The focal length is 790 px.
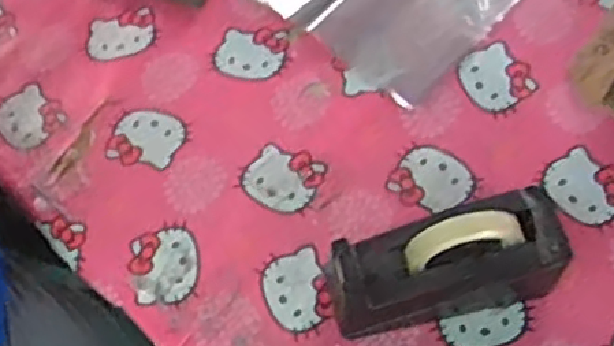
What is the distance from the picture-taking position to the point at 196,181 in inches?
33.82

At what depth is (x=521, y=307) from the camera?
0.776 m

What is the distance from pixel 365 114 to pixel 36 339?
425mm

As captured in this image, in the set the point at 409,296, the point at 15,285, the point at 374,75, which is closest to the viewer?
the point at 409,296

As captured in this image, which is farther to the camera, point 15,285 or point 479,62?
point 479,62

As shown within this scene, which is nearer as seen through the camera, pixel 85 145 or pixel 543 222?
pixel 543 222

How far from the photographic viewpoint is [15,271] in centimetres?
84.3

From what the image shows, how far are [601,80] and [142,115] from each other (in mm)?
504

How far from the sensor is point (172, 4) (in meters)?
0.984

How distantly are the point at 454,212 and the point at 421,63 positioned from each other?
0.257 metres

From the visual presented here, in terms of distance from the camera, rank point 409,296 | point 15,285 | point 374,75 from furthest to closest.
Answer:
1. point 374,75
2. point 15,285
3. point 409,296

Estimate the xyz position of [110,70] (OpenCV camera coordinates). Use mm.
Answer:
(-234, -122, 937)

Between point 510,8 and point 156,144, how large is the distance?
438 millimetres

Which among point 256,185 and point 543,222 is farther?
point 256,185

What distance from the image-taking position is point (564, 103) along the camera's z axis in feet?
2.923

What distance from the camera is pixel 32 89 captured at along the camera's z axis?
3.039 ft

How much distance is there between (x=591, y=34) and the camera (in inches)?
36.31

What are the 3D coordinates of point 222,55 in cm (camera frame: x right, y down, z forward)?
(-10.1, -13.9, 93.9)

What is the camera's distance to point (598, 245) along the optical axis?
0.811 m

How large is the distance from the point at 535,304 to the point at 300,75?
35.6 centimetres

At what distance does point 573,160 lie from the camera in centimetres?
84.8

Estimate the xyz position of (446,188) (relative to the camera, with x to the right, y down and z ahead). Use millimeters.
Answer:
(146, 16, 841)

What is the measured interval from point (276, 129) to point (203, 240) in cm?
15.2
